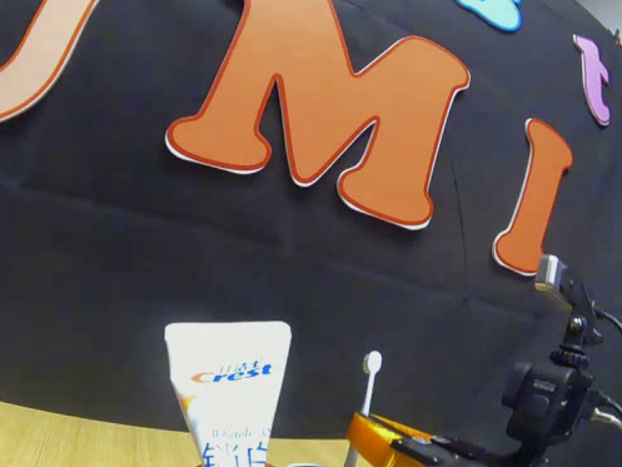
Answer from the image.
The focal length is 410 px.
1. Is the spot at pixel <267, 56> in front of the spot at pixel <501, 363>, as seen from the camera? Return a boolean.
True
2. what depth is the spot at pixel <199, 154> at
Estimated at 424 mm.
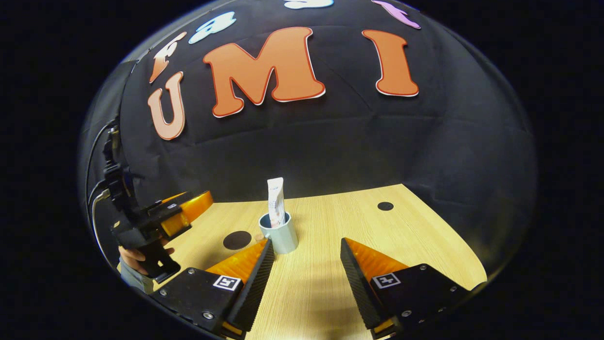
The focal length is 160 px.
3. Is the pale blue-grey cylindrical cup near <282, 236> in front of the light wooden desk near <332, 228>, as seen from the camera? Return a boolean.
True
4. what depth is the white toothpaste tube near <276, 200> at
Estimated at 314 mm.
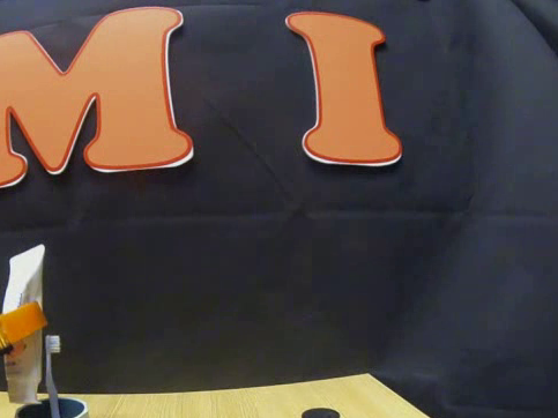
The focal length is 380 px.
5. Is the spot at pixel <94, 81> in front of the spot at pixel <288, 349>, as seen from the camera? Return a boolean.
True
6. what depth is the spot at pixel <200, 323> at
Estimated at 510 mm.
